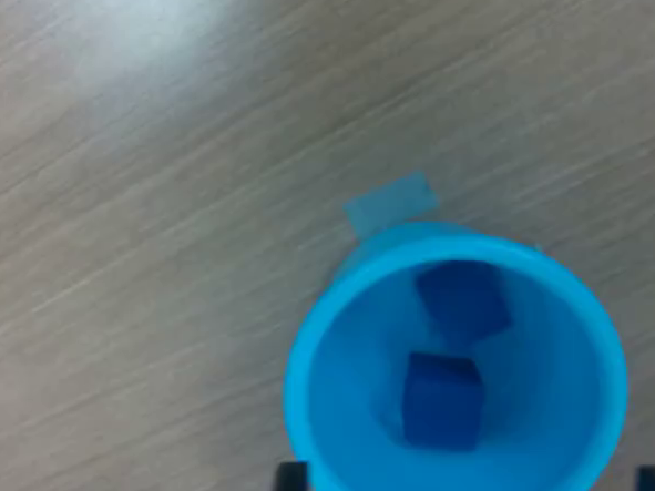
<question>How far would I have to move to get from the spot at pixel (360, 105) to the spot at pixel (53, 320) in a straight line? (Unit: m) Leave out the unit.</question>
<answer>0.149</answer>
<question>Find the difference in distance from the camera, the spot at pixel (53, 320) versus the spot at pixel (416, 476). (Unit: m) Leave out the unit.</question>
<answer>0.041</answer>
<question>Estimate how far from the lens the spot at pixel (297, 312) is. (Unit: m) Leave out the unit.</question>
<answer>0.271</answer>
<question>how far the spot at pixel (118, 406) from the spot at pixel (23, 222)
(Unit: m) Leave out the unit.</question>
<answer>0.083</answer>
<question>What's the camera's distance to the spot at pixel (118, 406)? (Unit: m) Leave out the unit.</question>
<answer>0.283</answer>
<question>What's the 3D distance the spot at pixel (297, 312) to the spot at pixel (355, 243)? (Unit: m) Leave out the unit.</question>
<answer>0.036</answer>
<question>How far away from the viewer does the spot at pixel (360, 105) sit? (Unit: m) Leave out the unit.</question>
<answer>0.253</answer>
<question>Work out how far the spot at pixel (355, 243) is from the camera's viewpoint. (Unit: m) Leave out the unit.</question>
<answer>0.265</answer>
